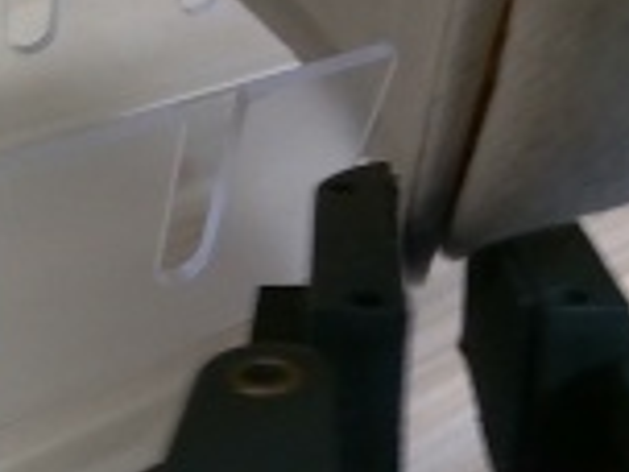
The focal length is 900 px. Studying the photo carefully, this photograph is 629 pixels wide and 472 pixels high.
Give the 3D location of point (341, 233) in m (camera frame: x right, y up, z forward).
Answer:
(0.003, 0.000, 0.096)

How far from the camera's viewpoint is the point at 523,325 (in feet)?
0.276

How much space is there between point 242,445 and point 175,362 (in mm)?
113

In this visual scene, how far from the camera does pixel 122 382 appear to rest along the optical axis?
0.174m

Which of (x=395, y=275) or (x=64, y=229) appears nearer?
(x=395, y=275)

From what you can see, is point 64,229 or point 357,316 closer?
point 357,316

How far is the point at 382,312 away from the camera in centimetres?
8.1

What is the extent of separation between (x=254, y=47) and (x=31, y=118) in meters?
0.060

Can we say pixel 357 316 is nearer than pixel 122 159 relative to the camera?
Yes

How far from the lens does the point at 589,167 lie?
91 mm

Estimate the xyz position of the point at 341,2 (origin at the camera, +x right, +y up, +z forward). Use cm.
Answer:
(0.4, 3.6, 13.8)

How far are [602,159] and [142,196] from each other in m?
0.063

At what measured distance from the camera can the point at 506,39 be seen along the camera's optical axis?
8.2cm

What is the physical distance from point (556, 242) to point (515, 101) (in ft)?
0.061

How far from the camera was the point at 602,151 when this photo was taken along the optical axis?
0.089 meters

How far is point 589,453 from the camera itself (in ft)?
0.275

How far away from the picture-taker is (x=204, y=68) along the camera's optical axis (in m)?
0.224

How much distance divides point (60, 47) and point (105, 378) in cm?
7.1

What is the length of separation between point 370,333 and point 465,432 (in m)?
0.107

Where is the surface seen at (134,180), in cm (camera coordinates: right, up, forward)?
(-2.3, 0.7, 11.9)

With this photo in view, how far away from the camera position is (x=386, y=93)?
13.6 centimetres
